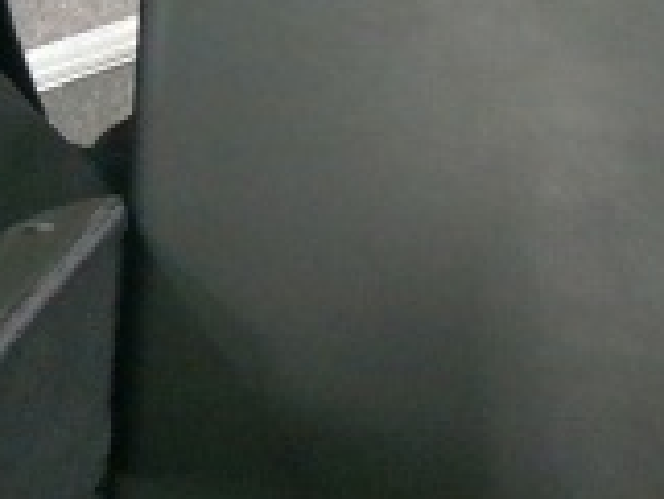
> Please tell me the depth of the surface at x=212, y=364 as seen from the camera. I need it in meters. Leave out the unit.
0.083
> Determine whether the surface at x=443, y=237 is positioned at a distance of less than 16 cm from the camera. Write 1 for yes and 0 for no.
1
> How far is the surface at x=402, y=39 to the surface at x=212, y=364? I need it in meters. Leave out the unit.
0.035
